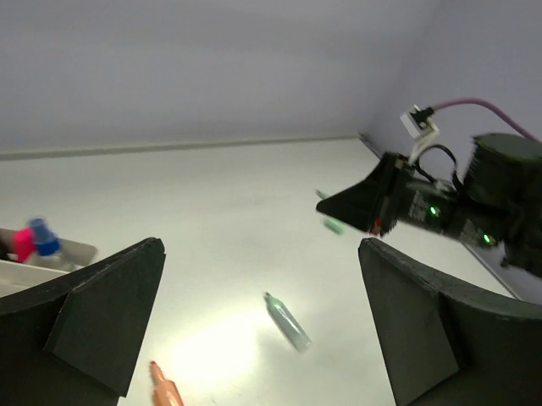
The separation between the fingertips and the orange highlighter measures 0.344 m.
